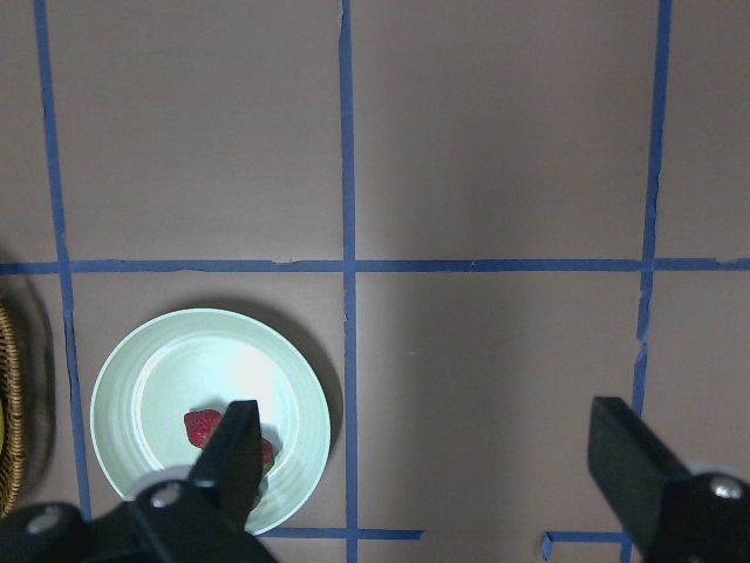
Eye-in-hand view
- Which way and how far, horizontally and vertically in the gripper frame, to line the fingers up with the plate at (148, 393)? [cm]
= 21.6 left, 11.7 down
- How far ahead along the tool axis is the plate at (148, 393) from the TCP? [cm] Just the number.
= 27.7
